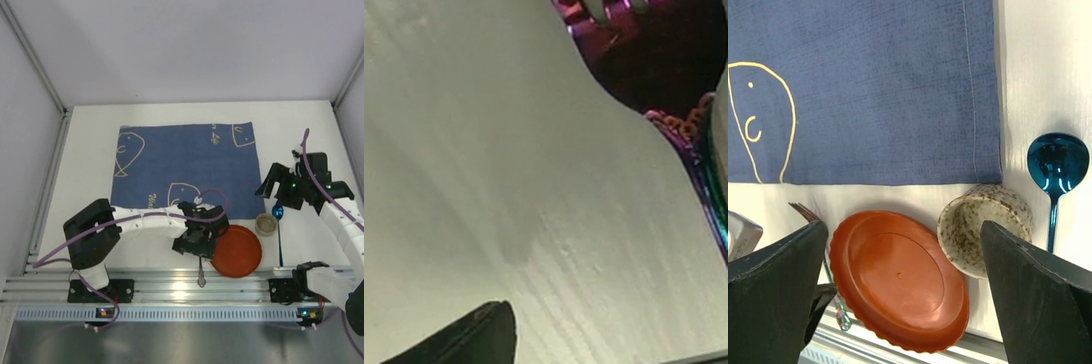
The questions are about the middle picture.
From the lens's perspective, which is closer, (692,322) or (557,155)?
(557,155)

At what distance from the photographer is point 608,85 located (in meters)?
0.124

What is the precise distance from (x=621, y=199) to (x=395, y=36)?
0.054 metres

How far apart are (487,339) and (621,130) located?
0.048 m

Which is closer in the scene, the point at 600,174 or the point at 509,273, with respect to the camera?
the point at 600,174

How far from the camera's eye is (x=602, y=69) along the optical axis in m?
0.122

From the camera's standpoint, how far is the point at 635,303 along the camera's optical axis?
0.530 feet

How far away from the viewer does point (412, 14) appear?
4.78 inches

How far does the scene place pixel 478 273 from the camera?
0.524ft

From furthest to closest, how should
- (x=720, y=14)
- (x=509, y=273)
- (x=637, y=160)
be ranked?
1. (x=509, y=273)
2. (x=637, y=160)
3. (x=720, y=14)

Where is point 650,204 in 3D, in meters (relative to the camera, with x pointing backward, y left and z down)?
(-0.142, -0.023, 0.005)

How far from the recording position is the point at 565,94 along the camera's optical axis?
0.128 m

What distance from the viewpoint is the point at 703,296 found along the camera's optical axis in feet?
0.517

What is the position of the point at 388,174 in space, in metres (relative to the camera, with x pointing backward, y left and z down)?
(-0.144, 0.031, -0.001)

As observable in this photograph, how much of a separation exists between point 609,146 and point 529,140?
16mm

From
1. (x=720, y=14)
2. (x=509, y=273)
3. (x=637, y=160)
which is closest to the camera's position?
(x=720, y=14)

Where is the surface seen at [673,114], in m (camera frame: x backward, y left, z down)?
(-0.126, -0.024, -0.013)

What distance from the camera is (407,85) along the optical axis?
13.1cm

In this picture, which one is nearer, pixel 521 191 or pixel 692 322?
pixel 521 191

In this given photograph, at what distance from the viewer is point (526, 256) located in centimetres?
15.5

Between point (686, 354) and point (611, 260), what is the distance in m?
0.040

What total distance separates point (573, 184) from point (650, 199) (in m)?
0.017

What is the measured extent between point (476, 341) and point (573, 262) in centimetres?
3.8
